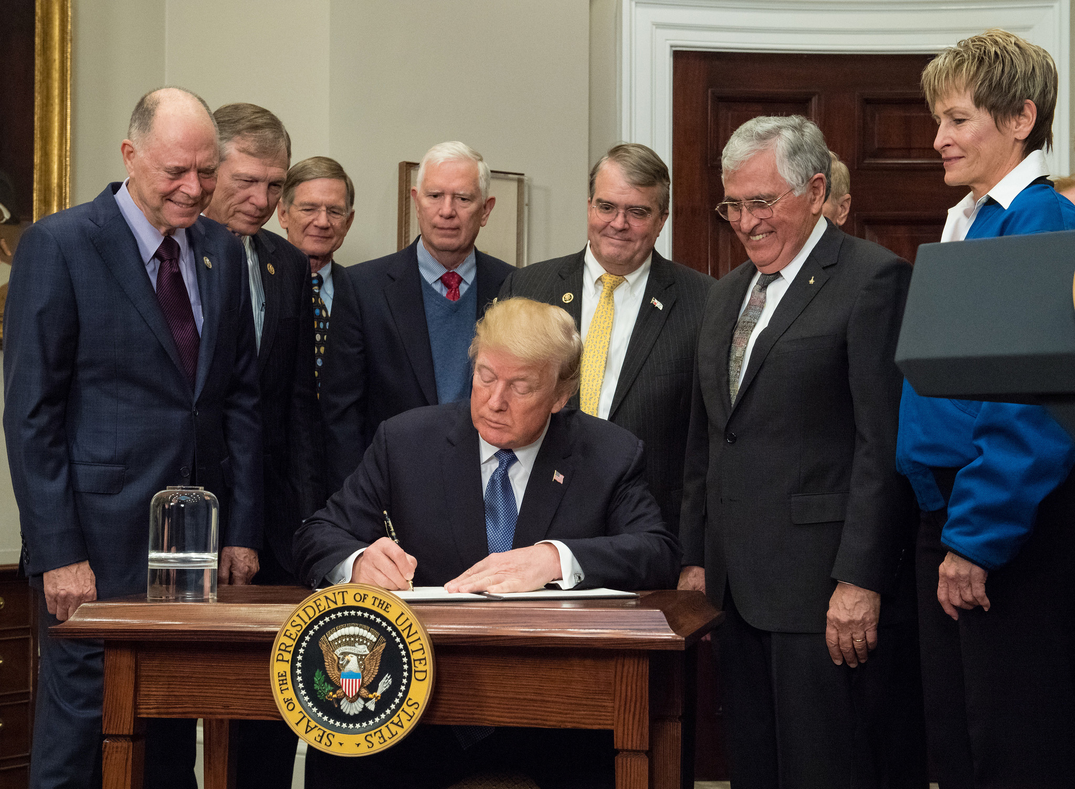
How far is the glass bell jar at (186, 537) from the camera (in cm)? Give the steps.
Edge pixels: (184, 486), (181, 601)
True span ≈ 22.3 cm
Apparent span = √((184 - 181)² + (601 - 486)²) = 115 px
Focal length ≈ 1130 px
Depth = focal length · true span / apparent span = 1130 · 22.3 / 115 = 219.1 cm
